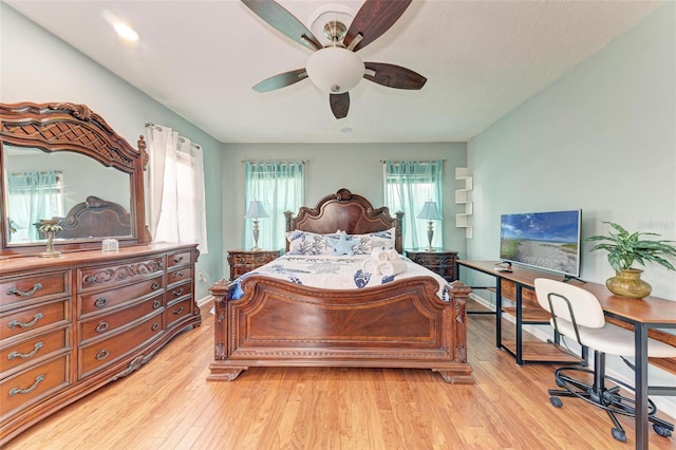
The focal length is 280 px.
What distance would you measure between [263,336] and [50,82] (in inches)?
101

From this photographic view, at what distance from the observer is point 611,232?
7.05 feet

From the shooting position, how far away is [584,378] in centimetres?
225

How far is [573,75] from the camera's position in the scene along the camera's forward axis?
8.29 ft

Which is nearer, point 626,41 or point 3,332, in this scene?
point 3,332

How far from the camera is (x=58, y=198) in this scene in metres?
2.16

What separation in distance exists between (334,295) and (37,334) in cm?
183

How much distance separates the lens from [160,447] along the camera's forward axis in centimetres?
154

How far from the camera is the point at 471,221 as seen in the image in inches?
178

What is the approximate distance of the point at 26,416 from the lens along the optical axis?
61.6 inches

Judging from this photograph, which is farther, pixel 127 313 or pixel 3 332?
pixel 127 313

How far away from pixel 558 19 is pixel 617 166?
119 centimetres

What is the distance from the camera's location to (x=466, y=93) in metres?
2.99

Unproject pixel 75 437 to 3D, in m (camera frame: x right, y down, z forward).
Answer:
(-1.51, 1.22, 1.59)

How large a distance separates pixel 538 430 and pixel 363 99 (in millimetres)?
3136

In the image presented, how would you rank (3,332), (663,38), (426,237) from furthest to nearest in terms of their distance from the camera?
(426,237), (663,38), (3,332)

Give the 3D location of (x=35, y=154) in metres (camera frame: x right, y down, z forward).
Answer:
(-2.18, -0.51, 2.00)

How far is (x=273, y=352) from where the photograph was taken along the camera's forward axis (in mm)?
2230

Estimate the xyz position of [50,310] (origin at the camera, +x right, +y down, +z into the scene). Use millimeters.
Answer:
(-1752, 518, 1691)

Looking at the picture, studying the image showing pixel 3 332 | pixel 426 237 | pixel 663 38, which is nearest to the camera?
pixel 3 332

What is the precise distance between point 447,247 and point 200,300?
399cm

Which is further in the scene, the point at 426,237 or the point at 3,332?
the point at 426,237

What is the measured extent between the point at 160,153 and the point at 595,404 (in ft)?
14.4
